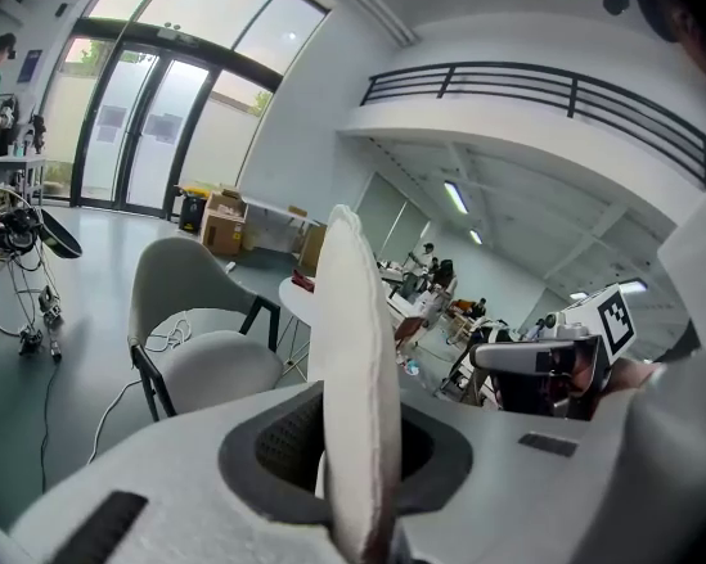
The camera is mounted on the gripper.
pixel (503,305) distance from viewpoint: 14.9 feet
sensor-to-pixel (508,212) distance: 9.8 feet
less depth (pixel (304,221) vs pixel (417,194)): pixel (304,221)
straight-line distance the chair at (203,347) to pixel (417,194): 17.8 feet
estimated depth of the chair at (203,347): 1.8 feet
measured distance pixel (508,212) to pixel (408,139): 7.3 feet
